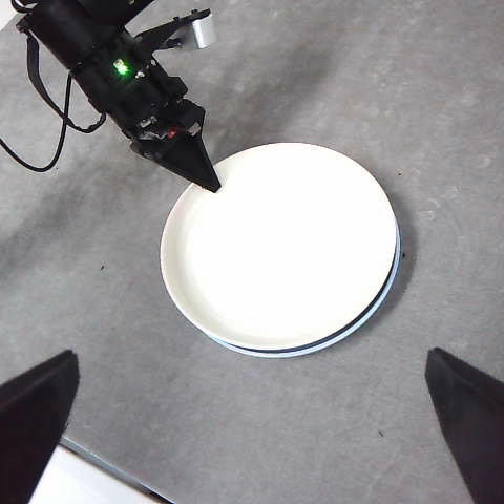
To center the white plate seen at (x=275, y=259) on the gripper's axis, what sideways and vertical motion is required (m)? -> Move 0.021m right and 0.093m down.
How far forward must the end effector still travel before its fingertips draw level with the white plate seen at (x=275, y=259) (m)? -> 0.297m or so.
